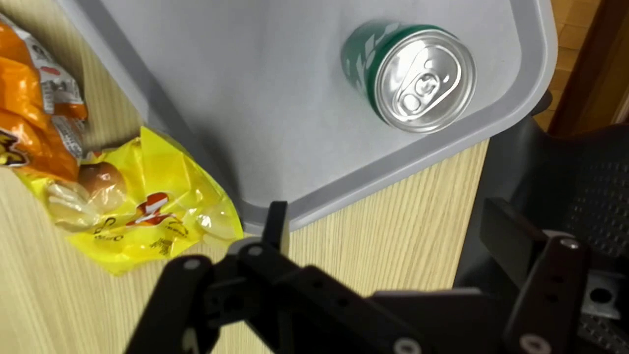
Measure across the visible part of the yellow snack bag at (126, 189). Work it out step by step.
Physical span ≈ 9.4 cm
Opposite edges: (111, 150), (152, 259)
Span in pixels = √((152 − 111)² + (259 − 150)²) = 116 px
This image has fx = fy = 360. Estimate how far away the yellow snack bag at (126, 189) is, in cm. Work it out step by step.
Depth = focal length × physical span ÷ span in pixels = 360 × 9.4 ÷ 116 = 29.2 cm
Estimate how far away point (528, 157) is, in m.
0.605
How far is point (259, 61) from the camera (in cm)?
27.3
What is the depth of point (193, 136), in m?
0.290
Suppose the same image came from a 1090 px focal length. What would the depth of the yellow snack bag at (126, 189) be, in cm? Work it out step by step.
Depth = focal length × physical span ÷ span in pixels = 1090 × 9.4 ÷ 116 = 88.3 cm
